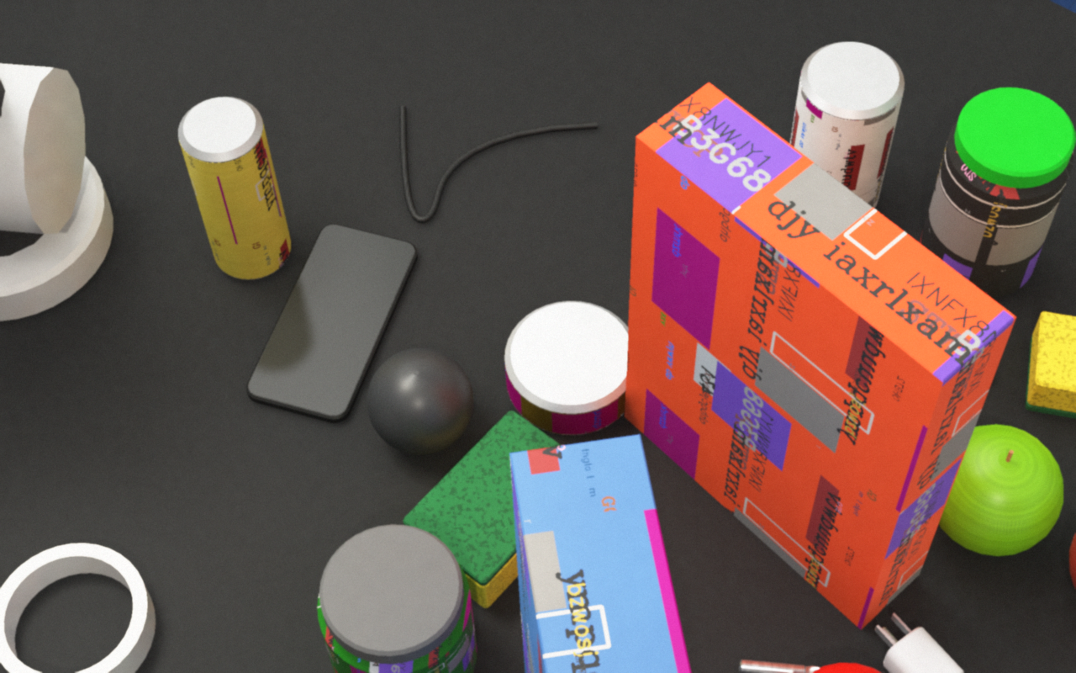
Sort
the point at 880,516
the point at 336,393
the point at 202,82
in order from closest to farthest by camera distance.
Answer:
the point at 880,516 → the point at 336,393 → the point at 202,82

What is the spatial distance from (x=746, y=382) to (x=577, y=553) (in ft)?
0.749

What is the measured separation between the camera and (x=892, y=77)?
3.614ft

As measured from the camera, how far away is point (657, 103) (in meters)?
1.254

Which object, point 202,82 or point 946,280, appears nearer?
point 946,280

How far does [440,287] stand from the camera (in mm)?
1169

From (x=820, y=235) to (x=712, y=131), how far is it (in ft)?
0.270

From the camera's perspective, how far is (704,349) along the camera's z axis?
96.1 centimetres

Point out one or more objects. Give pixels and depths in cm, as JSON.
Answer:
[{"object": "box", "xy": [799, 352], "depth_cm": 87.9}]

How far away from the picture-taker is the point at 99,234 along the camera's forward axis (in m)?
1.168

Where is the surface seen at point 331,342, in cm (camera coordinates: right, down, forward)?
(-13.6, 0.4, 113.6)

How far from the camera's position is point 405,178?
3.983 feet

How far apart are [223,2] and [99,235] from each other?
246mm

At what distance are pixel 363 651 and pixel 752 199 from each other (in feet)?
1.041

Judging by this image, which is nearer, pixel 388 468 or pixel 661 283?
pixel 661 283

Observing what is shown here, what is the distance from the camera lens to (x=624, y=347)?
1097mm

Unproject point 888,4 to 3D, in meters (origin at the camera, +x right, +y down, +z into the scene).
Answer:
(0.264, -0.250, 1.303)

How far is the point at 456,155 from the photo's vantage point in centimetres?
123.1
